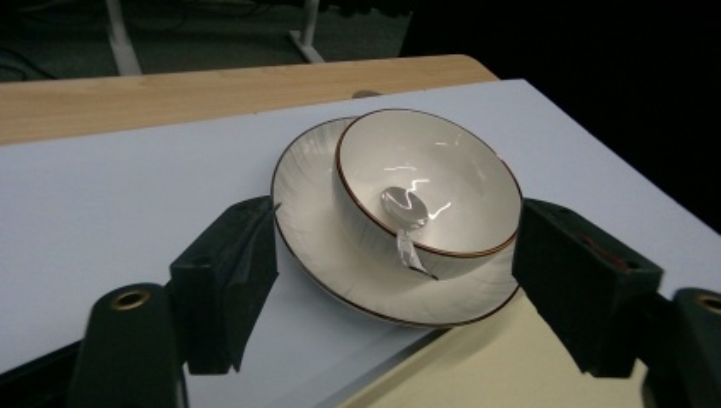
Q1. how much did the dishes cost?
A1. i can't tell what they cost from a photo.

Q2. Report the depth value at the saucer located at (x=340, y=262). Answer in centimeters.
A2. 23.6 cm.

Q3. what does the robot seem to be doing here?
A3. it seems to be handling or tidying some dishes on a table, though the exact goal isn't clear.

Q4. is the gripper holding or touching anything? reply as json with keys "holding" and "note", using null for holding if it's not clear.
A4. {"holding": null, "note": "the jaws are on either side of the dishes, but it's not clear if they're touching them"}

